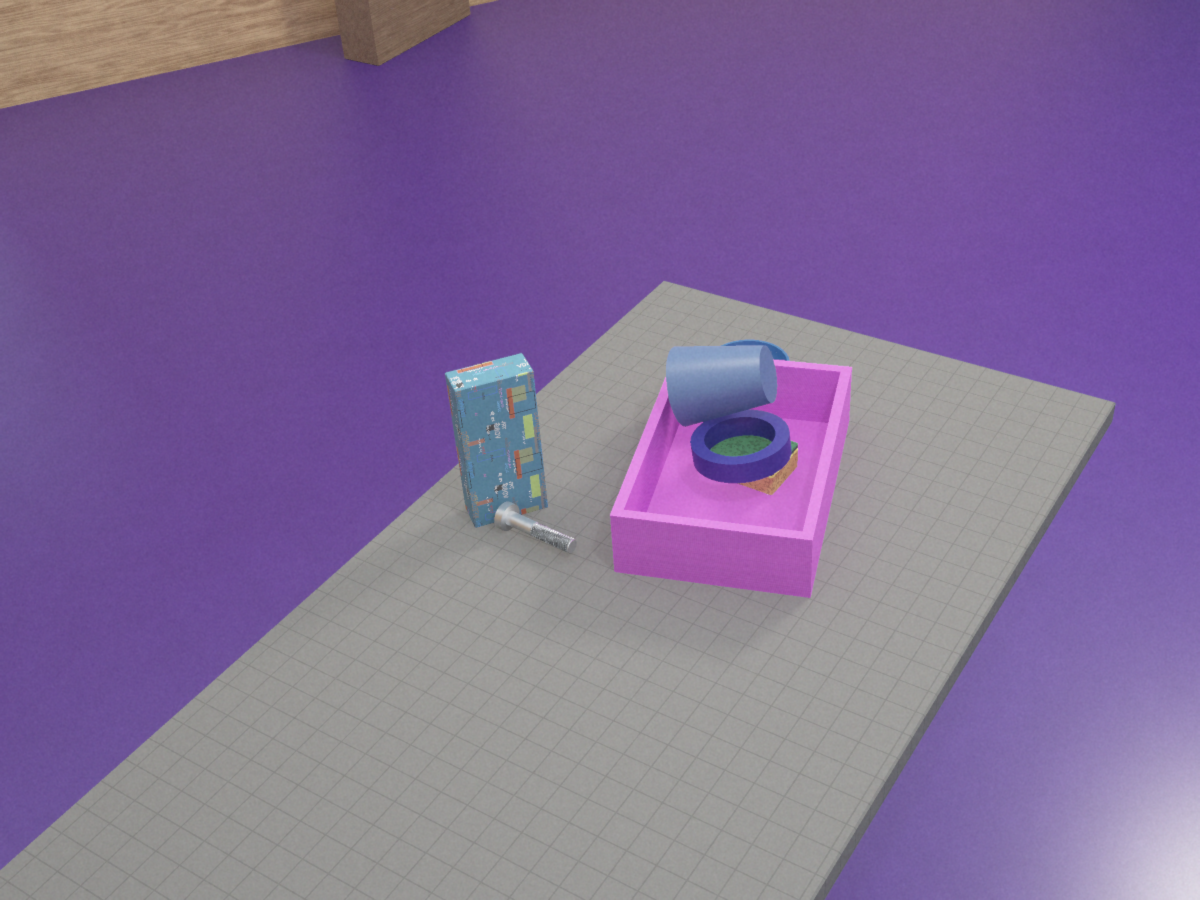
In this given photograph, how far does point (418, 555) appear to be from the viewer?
4.961 feet

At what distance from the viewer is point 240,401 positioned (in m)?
2.884

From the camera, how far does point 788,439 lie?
151.4cm

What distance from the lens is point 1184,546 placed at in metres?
2.372

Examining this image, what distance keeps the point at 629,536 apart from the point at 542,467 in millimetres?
145

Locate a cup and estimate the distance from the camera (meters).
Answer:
(718, 381), 1.511 meters

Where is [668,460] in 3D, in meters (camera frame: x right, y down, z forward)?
(0.076, 0.012, 1.610)

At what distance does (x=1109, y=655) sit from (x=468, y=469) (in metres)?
1.179

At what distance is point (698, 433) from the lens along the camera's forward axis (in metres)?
1.550

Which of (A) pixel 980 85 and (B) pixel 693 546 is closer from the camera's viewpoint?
(B) pixel 693 546

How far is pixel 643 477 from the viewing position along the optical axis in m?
1.506

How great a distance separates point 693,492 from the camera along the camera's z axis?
5.126 feet

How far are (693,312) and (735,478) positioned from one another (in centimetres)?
41.7

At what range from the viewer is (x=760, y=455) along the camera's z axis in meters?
1.495

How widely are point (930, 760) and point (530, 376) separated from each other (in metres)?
0.951

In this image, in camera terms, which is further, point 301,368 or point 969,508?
point 301,368

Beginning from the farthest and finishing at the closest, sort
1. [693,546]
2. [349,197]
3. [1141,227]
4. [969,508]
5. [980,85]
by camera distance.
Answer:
[980,85] > [349,197] > [1141,227] > [969,508] > [693,546]

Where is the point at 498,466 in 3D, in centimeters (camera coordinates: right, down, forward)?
(-10.6, 1.7, 150.6)
